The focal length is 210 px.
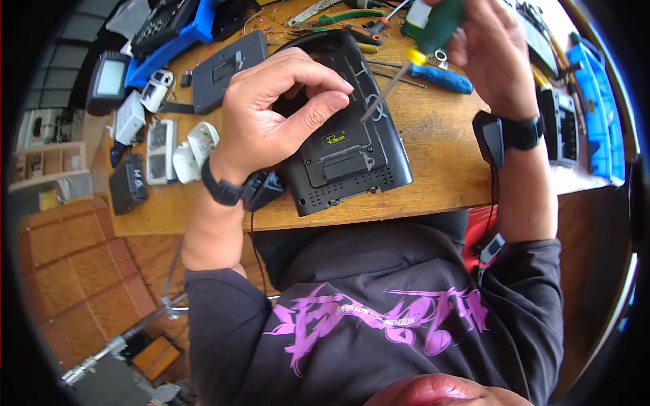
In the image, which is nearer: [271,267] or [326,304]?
[326,304]

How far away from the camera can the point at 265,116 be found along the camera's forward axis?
15.8 centimetres

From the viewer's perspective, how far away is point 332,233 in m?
0.467

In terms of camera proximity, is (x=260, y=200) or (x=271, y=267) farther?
(x=271, y=267)

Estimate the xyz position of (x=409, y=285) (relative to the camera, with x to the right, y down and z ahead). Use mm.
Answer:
(123, 118, 275)

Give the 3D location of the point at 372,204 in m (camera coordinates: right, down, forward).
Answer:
(0.067, -0.002, 0.299)

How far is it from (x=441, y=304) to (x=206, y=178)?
0.345 m

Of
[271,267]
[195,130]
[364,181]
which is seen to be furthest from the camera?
[271,267]

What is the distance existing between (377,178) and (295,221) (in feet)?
0.539

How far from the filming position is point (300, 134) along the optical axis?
16.8 centimetres

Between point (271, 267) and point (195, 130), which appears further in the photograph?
point (271, 267)

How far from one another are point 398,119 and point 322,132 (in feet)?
0.436

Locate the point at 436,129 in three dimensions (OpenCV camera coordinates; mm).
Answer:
(160, -112, 259)

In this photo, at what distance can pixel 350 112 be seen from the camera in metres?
0.195

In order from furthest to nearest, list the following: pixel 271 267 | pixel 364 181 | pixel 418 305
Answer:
pixel 271 267
pixel 418 305
pixel 364 181

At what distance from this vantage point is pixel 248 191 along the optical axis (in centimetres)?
24.6

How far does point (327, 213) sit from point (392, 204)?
0.099 metres

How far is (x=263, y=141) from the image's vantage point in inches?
6.68

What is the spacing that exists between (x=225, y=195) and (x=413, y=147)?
0.257 m

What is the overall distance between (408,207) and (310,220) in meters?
0.151

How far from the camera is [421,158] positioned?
0.896ft

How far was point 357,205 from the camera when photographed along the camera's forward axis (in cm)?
30.5

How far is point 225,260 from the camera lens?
0.299 meters
